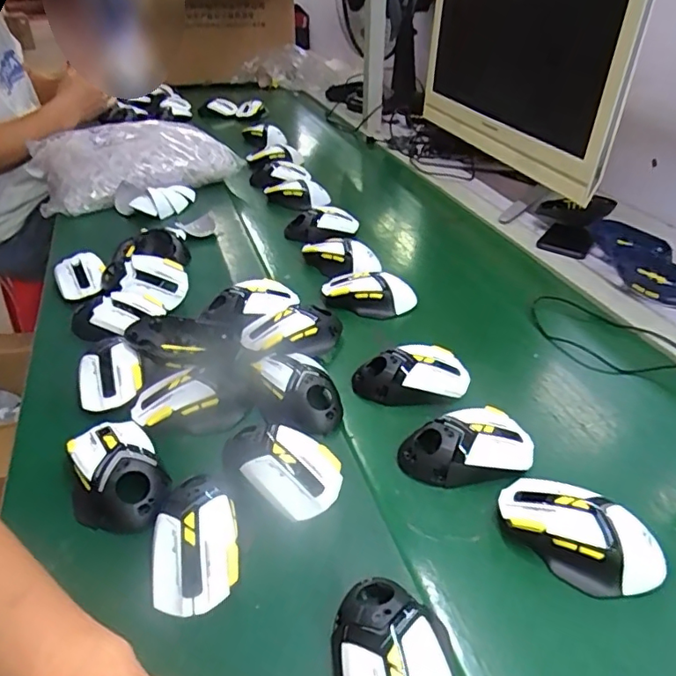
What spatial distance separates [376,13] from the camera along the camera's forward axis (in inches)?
56.66

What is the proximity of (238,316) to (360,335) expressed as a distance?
0.15 metres

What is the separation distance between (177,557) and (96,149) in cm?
85.8

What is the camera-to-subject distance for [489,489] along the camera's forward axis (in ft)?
1.50

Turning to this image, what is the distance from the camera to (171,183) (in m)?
0.97

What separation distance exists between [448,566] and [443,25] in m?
1.28

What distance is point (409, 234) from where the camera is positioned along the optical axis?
2.939ft

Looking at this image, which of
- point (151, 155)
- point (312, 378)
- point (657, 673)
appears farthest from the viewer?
point (151, 155)

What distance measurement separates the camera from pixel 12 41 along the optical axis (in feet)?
4.31

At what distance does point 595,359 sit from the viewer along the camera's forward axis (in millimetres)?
602

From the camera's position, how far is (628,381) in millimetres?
588

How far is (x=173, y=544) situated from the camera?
1.257ft

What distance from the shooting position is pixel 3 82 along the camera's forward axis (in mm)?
1232

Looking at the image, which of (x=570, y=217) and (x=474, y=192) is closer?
(x=570, y=217)

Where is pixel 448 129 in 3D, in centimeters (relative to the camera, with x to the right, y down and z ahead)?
(24.0, -45.3, 115.5)

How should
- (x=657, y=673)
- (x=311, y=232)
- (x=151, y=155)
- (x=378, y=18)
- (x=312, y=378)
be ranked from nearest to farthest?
(x=657, y=673) < (x=312, y=378) < (x=311, y=232) < (x=151, y=155) < (x=378, y=18)

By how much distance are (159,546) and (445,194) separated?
0.86 meters

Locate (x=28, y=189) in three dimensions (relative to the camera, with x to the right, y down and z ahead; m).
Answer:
(-0.715, -0.343, 1.228)

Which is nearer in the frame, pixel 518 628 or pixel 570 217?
pixel 518 628

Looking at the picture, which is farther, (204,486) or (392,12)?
(392,12)

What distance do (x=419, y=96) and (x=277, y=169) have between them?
29.91 inches

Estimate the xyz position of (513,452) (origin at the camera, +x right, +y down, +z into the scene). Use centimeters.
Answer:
(15.5, 10.1, 46.9)

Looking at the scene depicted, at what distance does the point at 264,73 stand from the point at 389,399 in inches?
69.77
